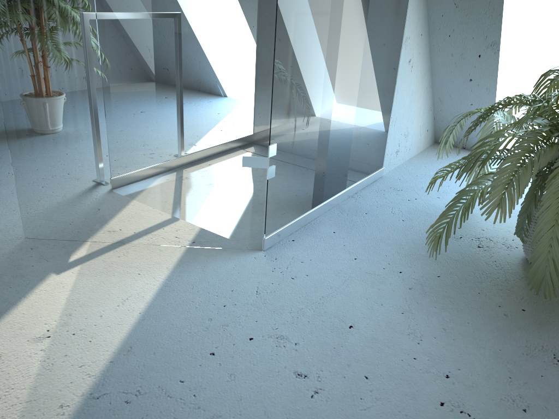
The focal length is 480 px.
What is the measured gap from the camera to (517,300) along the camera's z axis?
1.84 m

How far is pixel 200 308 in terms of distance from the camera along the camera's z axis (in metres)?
1.67

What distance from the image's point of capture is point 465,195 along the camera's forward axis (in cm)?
179

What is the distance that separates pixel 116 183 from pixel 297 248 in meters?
0.80

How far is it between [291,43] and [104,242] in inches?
44.0

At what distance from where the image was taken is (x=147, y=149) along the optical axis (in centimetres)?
188

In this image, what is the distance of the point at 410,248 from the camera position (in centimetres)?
216

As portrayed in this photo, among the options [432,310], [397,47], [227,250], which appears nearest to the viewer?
[432,310]

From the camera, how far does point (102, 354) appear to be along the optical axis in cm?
144

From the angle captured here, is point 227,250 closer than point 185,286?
No

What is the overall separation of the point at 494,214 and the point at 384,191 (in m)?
0.59

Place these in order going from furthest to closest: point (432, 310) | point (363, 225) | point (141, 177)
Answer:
point (363, 225) > point (141, 177) > point (432, 310)

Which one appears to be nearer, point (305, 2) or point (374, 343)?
point (374, 343)

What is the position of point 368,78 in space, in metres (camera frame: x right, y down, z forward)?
(0.45, -0.66, 2.44)

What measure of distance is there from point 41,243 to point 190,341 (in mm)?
908

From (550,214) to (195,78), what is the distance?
133 centimetres

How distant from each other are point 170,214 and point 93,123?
1.50ft

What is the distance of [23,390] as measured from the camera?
1301mm

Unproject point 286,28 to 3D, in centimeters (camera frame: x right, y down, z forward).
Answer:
(3, -66, 175)

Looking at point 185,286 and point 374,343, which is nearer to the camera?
point 374,343

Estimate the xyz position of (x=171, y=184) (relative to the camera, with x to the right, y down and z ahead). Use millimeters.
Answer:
(-433, -102, 1936)

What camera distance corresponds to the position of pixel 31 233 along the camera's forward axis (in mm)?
2029

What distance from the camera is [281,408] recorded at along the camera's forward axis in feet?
4.26
